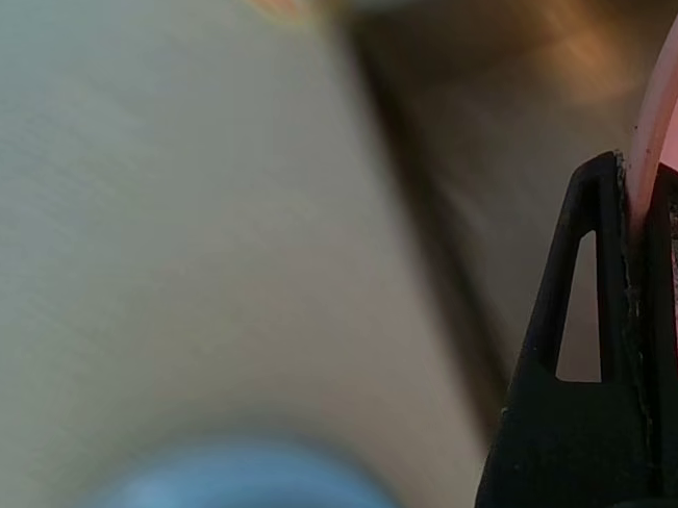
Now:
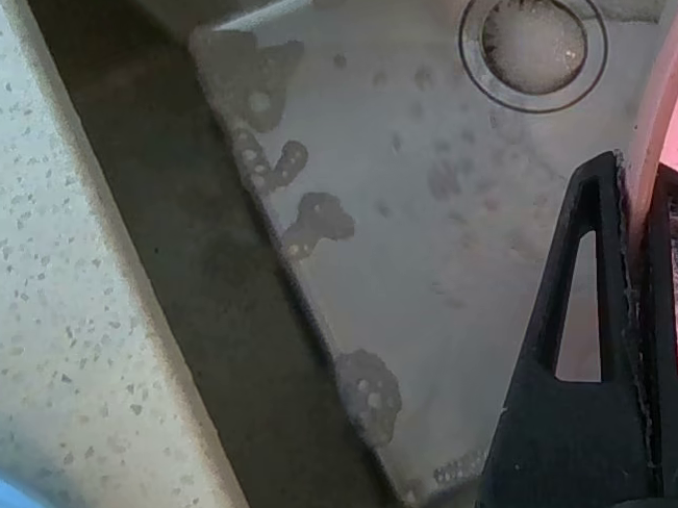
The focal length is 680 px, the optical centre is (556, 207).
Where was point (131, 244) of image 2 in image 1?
[449, 321]
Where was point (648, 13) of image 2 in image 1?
out of view
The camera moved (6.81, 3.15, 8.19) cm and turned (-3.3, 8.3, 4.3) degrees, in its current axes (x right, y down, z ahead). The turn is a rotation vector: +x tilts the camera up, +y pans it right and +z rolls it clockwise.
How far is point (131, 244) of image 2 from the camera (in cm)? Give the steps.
In image 1: (449, 321)
Lens distortion: small
Corrected for the turn = (449, 321) rotated by (3.3, -8.3, -4.3) degrees = (354, 296)
Disparity in x = 354 - 131 = 223 px
Pixels from centre = 354 - 556 = -202 px
Depth = (focal length · move right - pixels from centre · move ahead) / disparity = (680 · 6.81 - (-202) · 8.19) / 223 = (4630.8 - (-1654.38)) / 223 = 6285.18 / 223 = 28.2 cm
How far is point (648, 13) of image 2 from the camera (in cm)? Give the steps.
In image 1: out of view, so can't triangulate
Estimated depth ≈ 56.0 cm
